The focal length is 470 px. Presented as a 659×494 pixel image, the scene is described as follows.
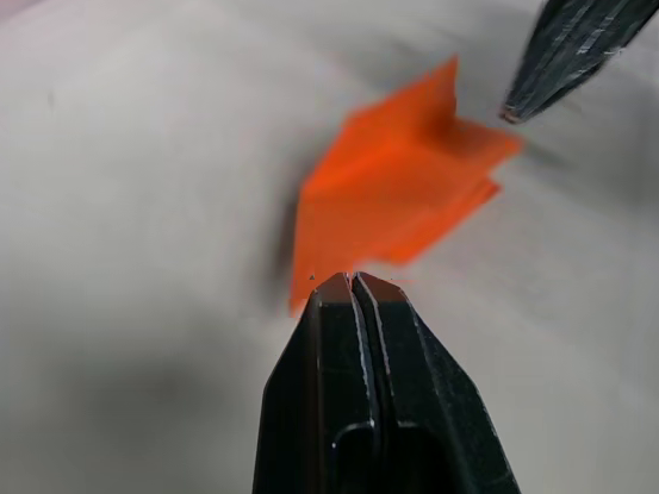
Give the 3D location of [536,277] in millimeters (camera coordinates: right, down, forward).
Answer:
(88, 13, 201)

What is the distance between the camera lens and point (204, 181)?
191mm

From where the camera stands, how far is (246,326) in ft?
0.523

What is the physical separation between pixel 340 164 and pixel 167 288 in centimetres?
8.7

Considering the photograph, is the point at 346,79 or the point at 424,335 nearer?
the point at 424,335

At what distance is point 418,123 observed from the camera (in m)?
0.220

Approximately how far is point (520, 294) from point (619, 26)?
106mm

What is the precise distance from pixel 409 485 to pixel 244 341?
10.4 centimetres

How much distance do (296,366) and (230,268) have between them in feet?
0.356

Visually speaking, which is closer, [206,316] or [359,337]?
[359,337]

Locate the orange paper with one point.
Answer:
(405, 188)

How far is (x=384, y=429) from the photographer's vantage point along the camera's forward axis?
0.060m

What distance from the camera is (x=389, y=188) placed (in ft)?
0.646

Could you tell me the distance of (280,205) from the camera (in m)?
0.191

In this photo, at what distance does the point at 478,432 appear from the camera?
2.37 inches

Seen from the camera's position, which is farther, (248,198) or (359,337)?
(248,198)

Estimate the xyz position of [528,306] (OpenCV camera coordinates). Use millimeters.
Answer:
(81, 24, 191)

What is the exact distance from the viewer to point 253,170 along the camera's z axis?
0.648 ft
